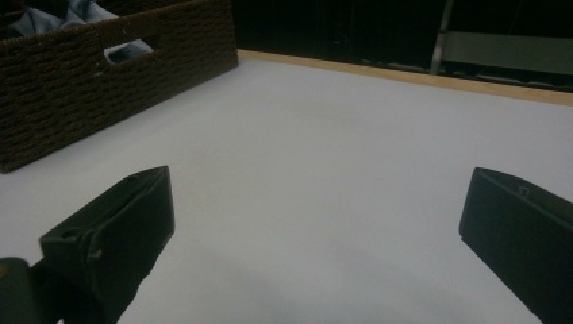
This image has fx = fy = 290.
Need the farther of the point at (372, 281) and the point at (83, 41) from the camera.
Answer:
The point at (83, 41).
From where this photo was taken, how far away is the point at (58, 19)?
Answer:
Approx. 15.2 inches.
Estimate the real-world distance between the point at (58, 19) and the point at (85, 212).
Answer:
Approx. 18.1 inches.
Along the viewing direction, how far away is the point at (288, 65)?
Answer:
Approx. 20.7 inches.
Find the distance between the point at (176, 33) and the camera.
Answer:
Approx. 16.5 inches.
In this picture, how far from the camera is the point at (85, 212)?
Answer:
Approx. 2.4 inches.
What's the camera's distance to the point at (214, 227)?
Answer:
Approx. 9.2 inches.
